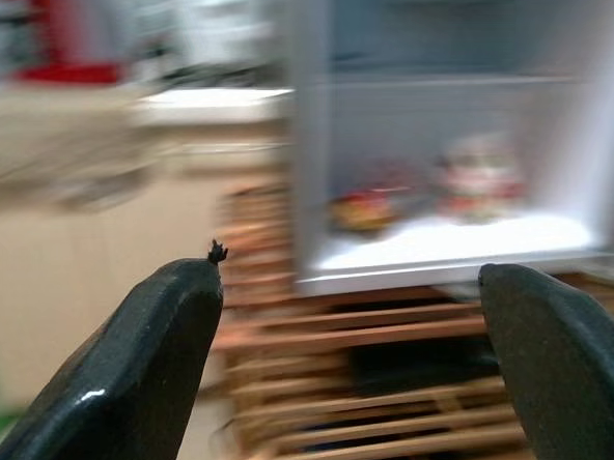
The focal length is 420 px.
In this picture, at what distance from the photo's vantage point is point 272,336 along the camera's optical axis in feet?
1.430

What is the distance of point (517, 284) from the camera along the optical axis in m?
0.085

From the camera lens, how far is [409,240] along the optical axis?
0.530 m

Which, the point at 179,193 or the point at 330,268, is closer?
the point at 330,268

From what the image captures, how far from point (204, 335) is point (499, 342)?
0.065 meters

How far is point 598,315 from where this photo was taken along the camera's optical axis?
0.068 m

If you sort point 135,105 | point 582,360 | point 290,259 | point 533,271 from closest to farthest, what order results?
point 582,360
point 533,271
point 290,259
point 135,105

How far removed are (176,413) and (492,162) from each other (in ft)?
1.885

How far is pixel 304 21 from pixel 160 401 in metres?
0.372

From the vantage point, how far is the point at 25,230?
0.845 m

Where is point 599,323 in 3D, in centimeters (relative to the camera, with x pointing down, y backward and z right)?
(1.5, -6.6, 4.8)

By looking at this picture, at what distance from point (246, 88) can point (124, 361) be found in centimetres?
84.3

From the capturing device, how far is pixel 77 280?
89.0 centimetres

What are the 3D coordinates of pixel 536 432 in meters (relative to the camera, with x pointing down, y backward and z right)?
(0.038, -0.076, 0.043)

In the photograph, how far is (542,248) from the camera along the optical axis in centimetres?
50.8

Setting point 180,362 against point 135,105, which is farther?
point 135,105

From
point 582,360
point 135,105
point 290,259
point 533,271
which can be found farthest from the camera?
point 135,105

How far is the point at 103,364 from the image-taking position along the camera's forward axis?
61mm

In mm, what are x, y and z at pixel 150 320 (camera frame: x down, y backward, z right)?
(15, -68, -25)

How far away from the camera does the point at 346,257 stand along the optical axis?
0.502m

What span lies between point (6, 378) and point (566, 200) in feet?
3.797

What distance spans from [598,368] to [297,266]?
41.6 centimetres

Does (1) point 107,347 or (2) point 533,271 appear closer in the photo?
(1) point 107,347
